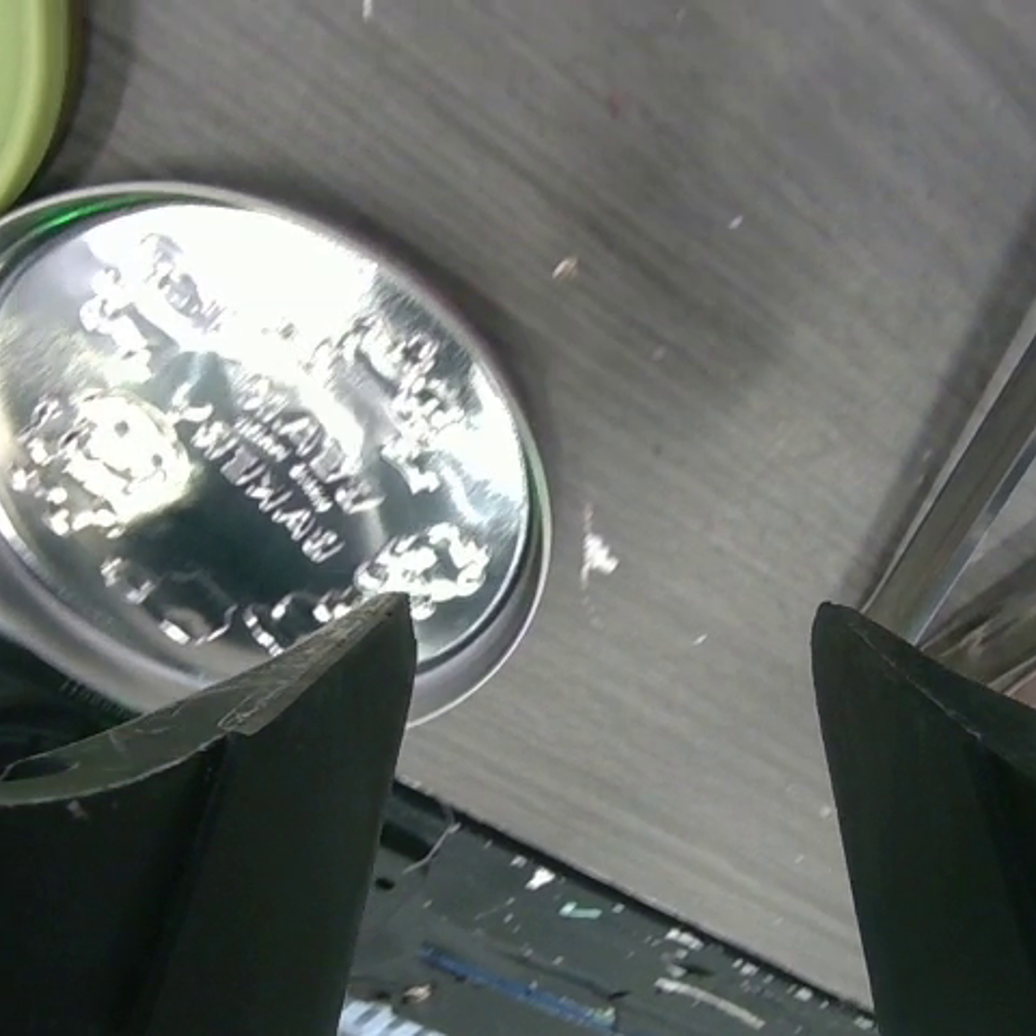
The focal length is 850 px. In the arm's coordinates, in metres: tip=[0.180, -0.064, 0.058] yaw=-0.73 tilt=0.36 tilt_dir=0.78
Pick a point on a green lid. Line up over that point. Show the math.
Green lid: at (1, 52)
Going straight down, the gripper lands at: (607, 481)
Error right in the image ≈ -0.100 m
Error up in the image ≈ 0.086 m
Image right, in the arm's axes = (cos(yaw), sin(yaw)) = (cos(-0.73), sin(-0.73)) = (0.745, -0.667)
Image up, in the arm's axes = (-sin(yaw), cos(yaw)) = (0.667, 0.745)
Move = error right × image right + error up × image up = -0.100 × (0.745, -0.667) + 0.086 × (0.667, 0.745) = (-0.017, 0.131) m
Goal = tip + move = (0.180, -0.064) + (-0.017, 0.131) = (0.163, 0.067) m
Length of the move = √((-0.017)² + 0.131²) = 0.132 m
Lined up already (within 0.02 m)? 0.132 ≥ 0.02, so no
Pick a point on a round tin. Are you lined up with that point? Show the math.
Round tin: at (221, 430)
Going straight down, the gripper lands at: (607, 481)
Error right in the image ≈ -0.086 m
Error up in the image ≈ 0.012 m
Image right, in the arm's axes = (cos(yaw), sin(yaw)) = (cos(-0.73), sin(-0.73)) = (0.745, -0.667)
Image up, in the arm's axes = (-sin(yaw), cos(yaw)) = (0.667, 0.745)
Move = error right × image right + error up × image up = -0.086 × (0.745, -0.667) + 0.012 × (0.667, 0.745) = (-0.056, 0.066) m
Goal = tip + move = (0.180, -0.064) + (-0.056, 0.066) = (0.124, 0.002) m
Length of the move = √((-0.056)² + 0.066²) = 0.087 m
Lined up (within 0.02 m)? 0.087 ≥ 0.02, so no
